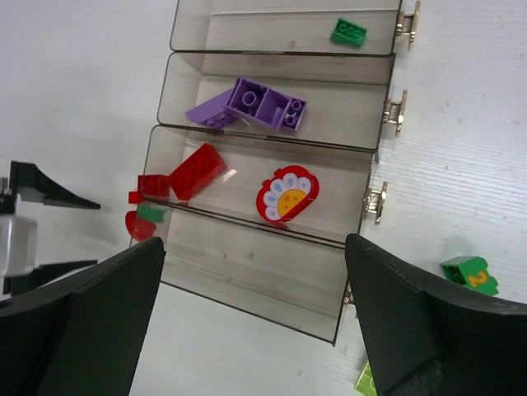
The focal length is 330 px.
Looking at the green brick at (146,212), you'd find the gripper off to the right in this shot.
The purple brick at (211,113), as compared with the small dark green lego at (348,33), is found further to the left in the image.
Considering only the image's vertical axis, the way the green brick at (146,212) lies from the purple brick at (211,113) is down.
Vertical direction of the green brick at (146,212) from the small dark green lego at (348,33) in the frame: down
